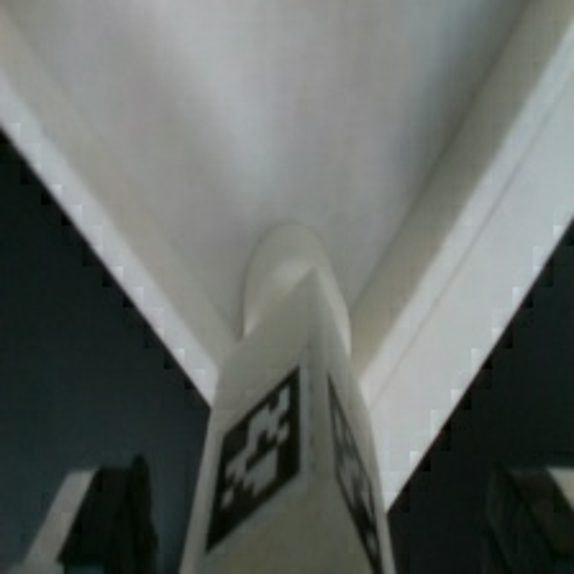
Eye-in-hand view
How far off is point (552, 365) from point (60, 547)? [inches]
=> They're about 6.9 in apart.
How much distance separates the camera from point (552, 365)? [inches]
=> 6.5 in from the camera.
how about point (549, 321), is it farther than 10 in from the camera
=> no
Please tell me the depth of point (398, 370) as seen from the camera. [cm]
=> Around 12.7 cm.
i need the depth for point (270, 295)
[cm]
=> Maybe 11.7 cm.
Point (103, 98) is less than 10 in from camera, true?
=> yes
